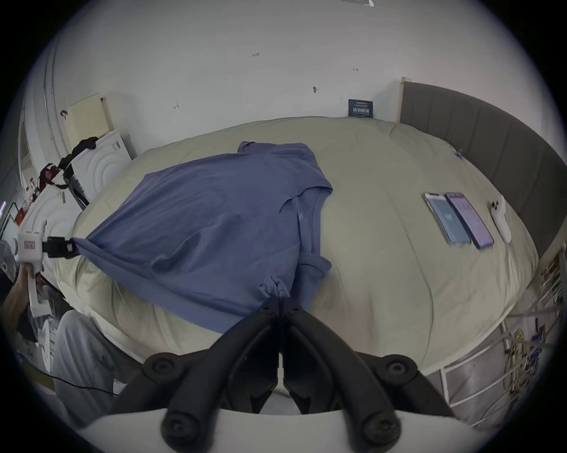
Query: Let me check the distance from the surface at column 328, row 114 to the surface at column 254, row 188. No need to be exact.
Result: Just about 964 millimeters.
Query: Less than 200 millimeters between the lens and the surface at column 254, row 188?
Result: no
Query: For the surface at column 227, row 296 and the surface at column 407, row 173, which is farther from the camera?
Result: The surface at column 407, row 173 is deeper.
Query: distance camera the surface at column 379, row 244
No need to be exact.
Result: It's roughly 219 millimeters from the lens.
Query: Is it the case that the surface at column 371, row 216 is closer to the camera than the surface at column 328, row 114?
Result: yes
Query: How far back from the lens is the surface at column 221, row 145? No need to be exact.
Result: Depth: 591 millimeters.
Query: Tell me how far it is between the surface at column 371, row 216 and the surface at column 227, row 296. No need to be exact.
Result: 245 millimeters
